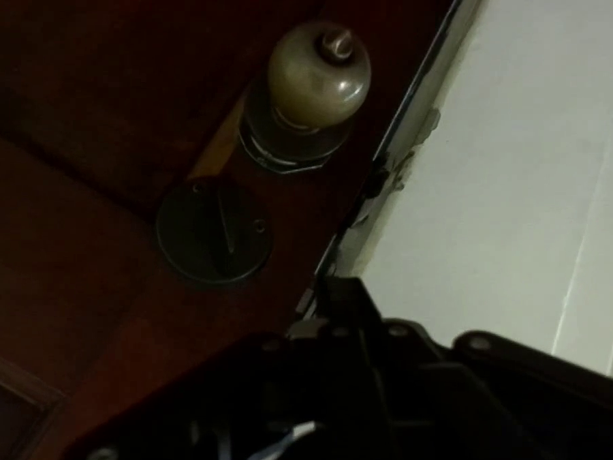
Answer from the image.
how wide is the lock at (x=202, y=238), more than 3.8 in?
No.
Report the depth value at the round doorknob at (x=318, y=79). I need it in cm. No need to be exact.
Roughly 24 cm.
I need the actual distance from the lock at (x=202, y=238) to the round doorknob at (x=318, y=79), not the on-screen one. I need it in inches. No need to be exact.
Roughly 4 in.
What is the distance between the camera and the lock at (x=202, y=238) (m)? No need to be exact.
Roughly 0.26 m.
